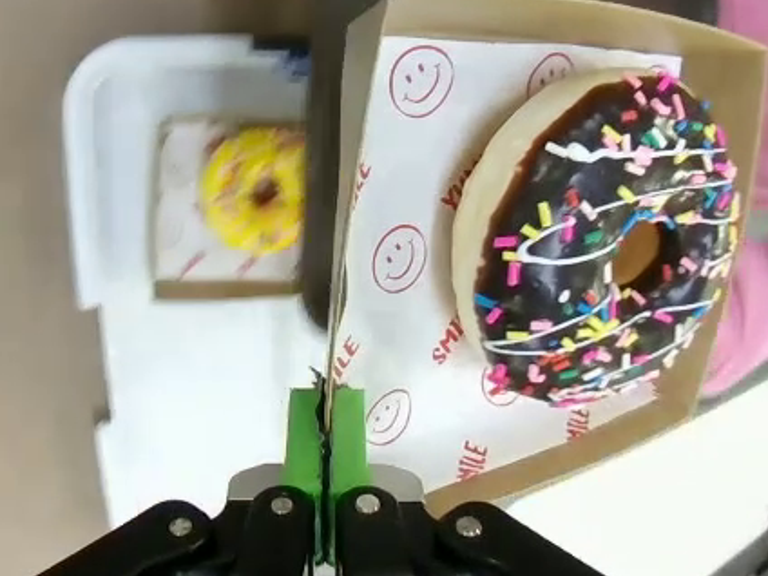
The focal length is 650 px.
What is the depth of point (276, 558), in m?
0.089
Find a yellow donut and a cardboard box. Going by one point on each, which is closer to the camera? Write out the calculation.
Yellow donut: pixel (252, 176), depth ≈ 45.3 cm
Cardboard box: pixel (723, 67), depth ≈ 20.7 cm
Compare the depths: 20.7 < 45.3
Answer: cardboard box
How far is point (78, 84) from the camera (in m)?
0.399
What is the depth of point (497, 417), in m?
0.212
